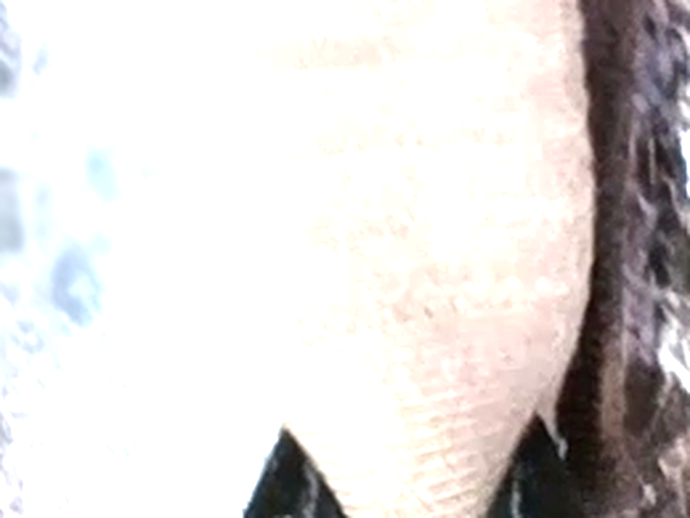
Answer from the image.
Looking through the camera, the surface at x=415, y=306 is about 8.1 cm away.
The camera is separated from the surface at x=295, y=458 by 8.2 cm.
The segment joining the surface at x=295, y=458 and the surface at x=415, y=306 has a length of 1.8 cm.
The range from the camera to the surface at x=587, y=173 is 8.8 cm.
